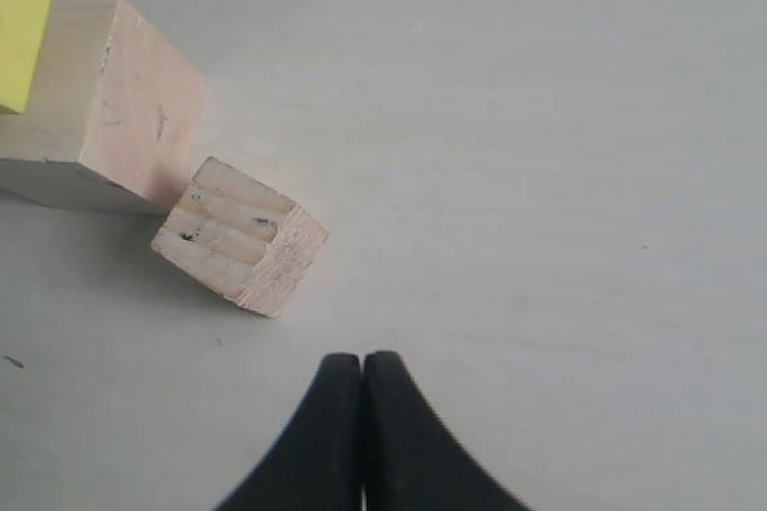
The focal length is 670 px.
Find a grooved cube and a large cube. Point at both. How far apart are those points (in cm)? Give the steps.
Grooved cube: at (240, 236), depth ≈ 28.5 cm
Large cube: at (83, 108), depth ≈ 28.6 cm
Offset across the image ≈ 8.6 cm
Depth offset = 28.6 - 28.5 = 0.1 cm
Total distance = sqrt(offset across the image^2 + depth offset^2) = sqrt(8.6^2 + 0.1^2) = 8.6 cm
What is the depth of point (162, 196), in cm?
33.9
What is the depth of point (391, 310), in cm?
31.0
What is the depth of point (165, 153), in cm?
33.9
